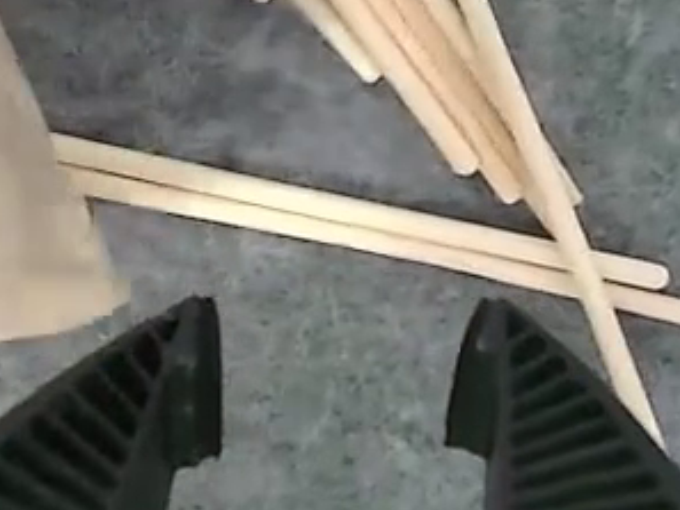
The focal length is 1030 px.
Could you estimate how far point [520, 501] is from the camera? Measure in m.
About 0.099 metres.
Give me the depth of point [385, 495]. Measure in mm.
Close to 238 millimetres.
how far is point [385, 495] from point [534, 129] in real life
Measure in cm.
They're about 8.8 centimetres apart.
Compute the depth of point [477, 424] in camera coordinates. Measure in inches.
I'd estimate 4.9 inches.
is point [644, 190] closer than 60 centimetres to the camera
yes
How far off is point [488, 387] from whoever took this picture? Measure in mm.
Approximately 121 millimetres.
